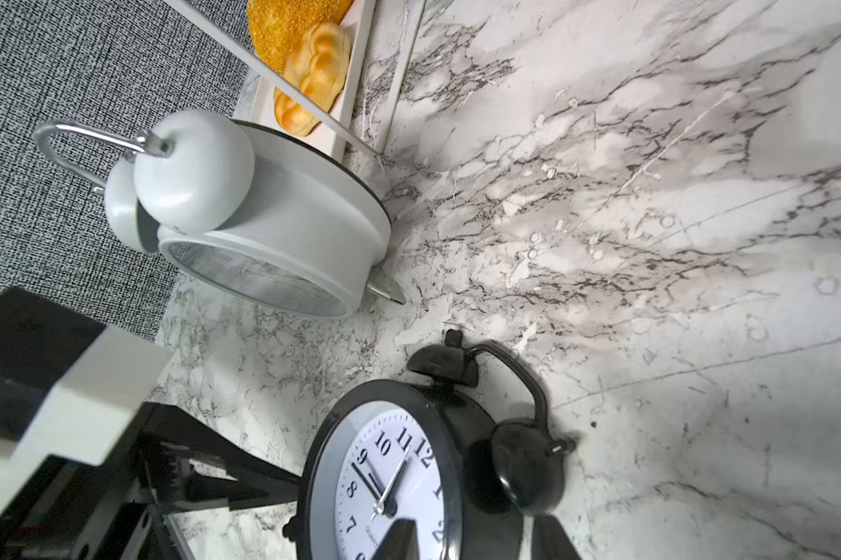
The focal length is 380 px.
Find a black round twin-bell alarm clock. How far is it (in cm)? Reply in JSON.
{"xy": [413, 455], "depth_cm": 16.5}
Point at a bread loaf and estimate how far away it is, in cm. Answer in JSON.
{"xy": [315, 70], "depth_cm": 34.7}
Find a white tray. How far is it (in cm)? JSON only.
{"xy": [353, 23], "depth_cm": 38.5}
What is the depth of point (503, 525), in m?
0.149
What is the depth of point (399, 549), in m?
0.082
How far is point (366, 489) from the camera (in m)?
0.177
